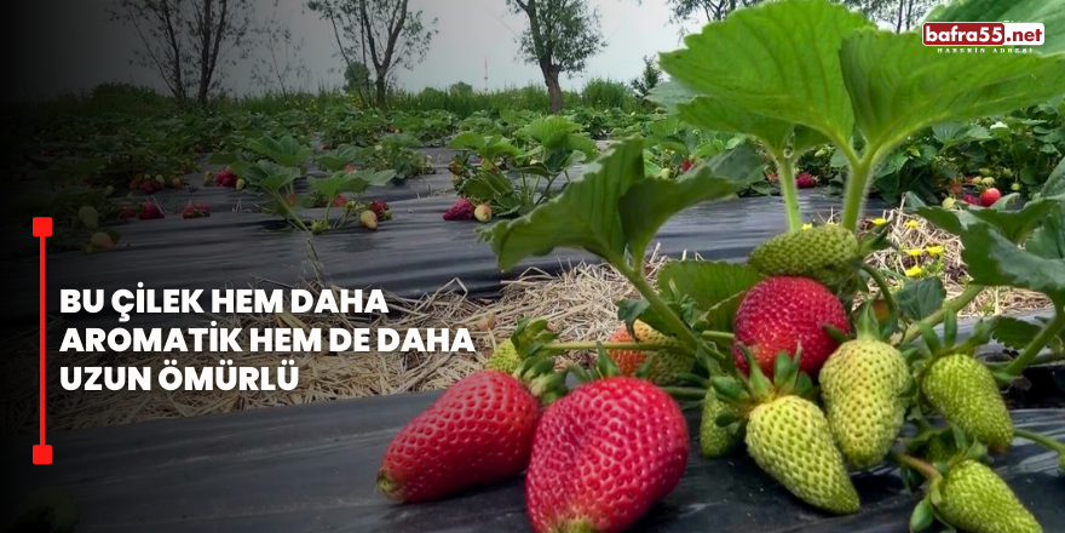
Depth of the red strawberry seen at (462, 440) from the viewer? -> approx. 322 mm
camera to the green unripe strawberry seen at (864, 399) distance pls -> approx. 295 mm
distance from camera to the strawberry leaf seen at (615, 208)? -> approx. 300 mm
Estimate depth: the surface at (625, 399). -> approx. 299 mm
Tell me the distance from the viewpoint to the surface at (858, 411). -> approx. 296 mm
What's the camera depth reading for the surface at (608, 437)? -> approx. 291 mm
